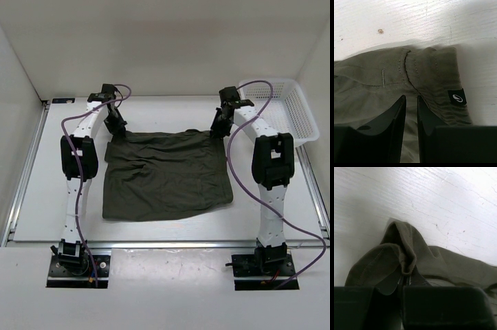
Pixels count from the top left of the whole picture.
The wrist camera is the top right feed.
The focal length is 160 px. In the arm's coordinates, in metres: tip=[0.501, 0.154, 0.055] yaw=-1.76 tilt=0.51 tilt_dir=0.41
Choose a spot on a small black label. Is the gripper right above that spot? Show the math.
Small black label: at (456, 96)
Going straight down, the gripper lands at: (415, 91)
Error right in the image ≈ 0.042 m
Error up in the image ≈ 0.003 m
Image right, in the arm's axes = (cos(yaw), sin(yaw)) = (cos(-1.76), sin(-1.76)) = (-0.188, -0.982)
Image up, in the arm's axes = (-sin(yaw), cos(yaw)) = (0.982, -0.188)
Move = error right * image right + error up * image up = 0.042 * (-0.188, -0.982) + 0.003 * (0.982, -0.188) = (-0.005, -0.042) m
Goal = tip + move = (0.501, 0.154) + (-0.005, -0.042) = (0.496, 0.112) m
Distance to move = sqrt((-0.005)^2 + (-0.042)^2) = 0.042 m
Lined up (within 0.02 m)? 0.042 >= 0.02, so no
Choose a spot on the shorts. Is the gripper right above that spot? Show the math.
Shorts: at (369, 82)
Going straight down, the gripper lands at: (415, 91)
Error right in the image ≈ -0.052 m
Error up in the image ≈ 0.003 m
Image right, in the arm's axes = (cos(yaw), sin(yaw)) = (cos(-1.76), sin(-1.76)) = (-0.188, -0.982)
Image up, in the arm's axes = (-sin(yaw), cos(yaw)) = (0.982, -0.188)
Move = error right * image right + error up * image up = -0.052 * (-0.188, -0.982) + 0.003 * (0.982, -0.188) = (0.013, 0.050) m
Goal = tip + move = (0.501, 0.154) + (0.013, 0.050) = (0.514, 0.204) m
Distance to move = sqrt(0.013^2 + 0.050^2) = 0.052 m
Lined up (within 0.02 m)? 0.052 >= 0.02, so no
